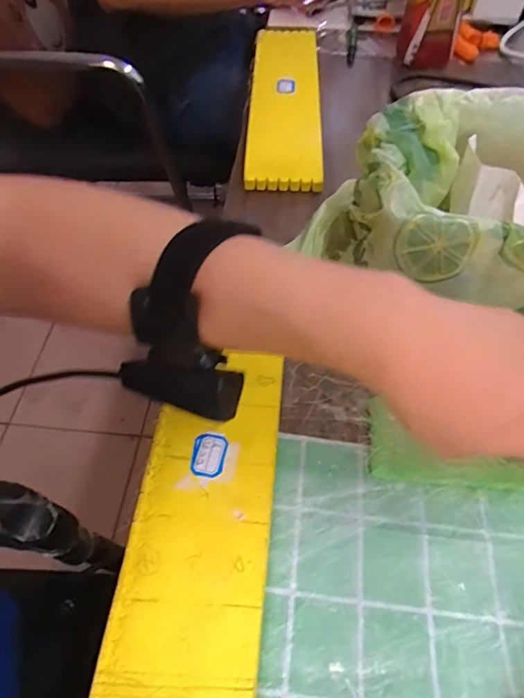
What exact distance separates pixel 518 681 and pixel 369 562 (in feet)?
0.296

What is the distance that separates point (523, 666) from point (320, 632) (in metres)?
0.107

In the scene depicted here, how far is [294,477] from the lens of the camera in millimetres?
313

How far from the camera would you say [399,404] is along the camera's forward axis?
9.08 inches

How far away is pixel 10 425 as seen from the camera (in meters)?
1.066

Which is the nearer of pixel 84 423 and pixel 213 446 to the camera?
pixel 213 446

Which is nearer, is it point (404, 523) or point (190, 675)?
point (190, 675)

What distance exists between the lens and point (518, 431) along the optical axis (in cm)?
23.4

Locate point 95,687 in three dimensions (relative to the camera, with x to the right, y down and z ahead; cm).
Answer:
(-8.3, 16.9, 23.8)

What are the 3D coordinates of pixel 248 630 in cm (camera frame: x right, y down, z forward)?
(-0.7, 14.8, 25.2)

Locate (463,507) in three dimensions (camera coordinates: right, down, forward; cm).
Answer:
(12.5, 9.9, 29.7)

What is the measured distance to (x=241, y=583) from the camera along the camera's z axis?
0.868 feet

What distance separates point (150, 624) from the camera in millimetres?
254

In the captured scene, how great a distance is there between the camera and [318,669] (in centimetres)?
25.2

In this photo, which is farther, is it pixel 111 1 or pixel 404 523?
pixel 111 1

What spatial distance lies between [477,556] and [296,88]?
1.760 ft

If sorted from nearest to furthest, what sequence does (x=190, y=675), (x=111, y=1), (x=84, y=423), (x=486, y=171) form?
(x=190, y=675), (x=486, y=171), (x=111, y=1), (x=84, y=423)

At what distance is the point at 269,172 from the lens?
1.577 ft

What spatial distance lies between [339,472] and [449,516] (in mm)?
71

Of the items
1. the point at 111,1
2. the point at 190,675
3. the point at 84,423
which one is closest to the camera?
the point at 190,675

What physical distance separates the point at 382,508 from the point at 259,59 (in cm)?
57.2

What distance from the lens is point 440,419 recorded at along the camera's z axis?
0.230 meters

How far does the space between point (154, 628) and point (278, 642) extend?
6.7 cm
